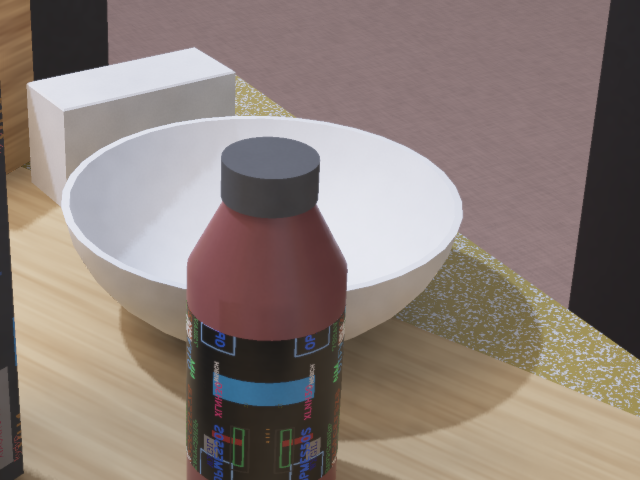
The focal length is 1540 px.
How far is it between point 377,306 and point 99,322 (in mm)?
121

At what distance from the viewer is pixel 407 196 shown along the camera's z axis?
645mm

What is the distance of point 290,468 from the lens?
0.491 m

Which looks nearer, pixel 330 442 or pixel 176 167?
pixel 330 442

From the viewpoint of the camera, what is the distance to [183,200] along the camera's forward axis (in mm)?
661

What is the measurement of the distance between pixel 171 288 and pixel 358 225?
13.6 cm

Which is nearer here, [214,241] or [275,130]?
[214,241]

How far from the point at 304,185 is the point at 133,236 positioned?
0.638 ft

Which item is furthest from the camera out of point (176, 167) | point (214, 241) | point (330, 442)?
point (176, 167)

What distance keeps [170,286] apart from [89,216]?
9.0 centimetres

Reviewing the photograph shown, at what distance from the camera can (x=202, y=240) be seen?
1.561 feet

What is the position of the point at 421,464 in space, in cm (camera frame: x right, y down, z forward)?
(3.5, 7.8, 53.6)

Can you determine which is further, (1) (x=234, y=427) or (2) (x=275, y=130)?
(2) (x=275, y=130)

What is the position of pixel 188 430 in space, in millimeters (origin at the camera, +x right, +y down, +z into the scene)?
(-43, 62, 503)

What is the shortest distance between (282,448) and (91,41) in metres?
0.574

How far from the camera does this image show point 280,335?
46.6 centimetres

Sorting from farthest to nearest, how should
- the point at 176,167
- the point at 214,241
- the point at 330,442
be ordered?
the point at 176,167, the point at 330,442, the point at 214,241

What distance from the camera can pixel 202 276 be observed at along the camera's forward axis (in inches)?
18.47

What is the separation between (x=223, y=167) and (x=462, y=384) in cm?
16.5

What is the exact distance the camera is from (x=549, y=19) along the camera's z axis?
2815 mm

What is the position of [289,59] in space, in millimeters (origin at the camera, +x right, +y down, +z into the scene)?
(-51, -303, 2588)

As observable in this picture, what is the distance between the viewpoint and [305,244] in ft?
1.524

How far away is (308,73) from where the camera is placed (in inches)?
99.86
